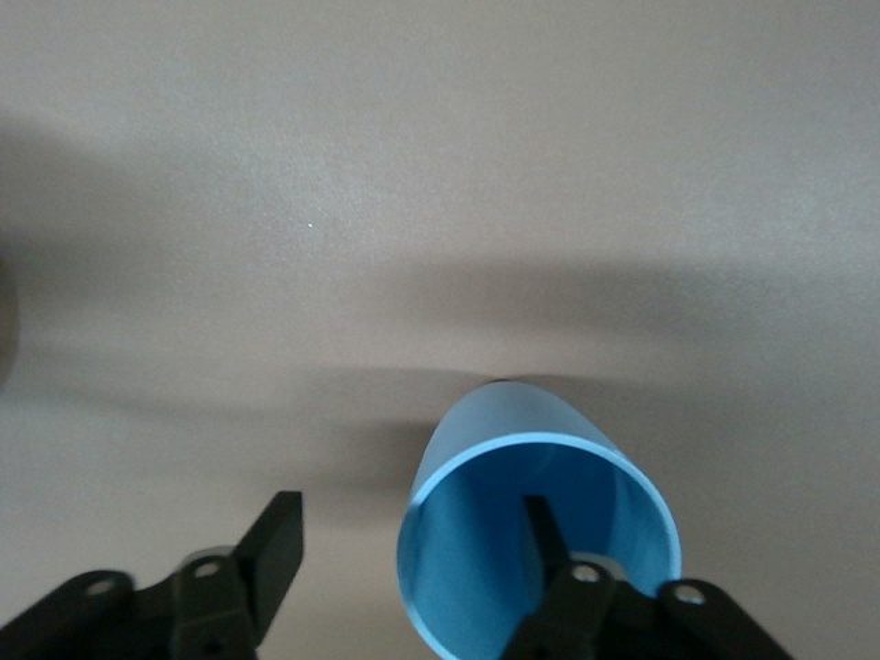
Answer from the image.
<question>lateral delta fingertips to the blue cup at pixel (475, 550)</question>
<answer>Right by 22 mm.</answer>
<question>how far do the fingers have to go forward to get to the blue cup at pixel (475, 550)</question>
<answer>38 mm.</answer>
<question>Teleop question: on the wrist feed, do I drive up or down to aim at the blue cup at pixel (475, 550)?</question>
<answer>Down.</answer>
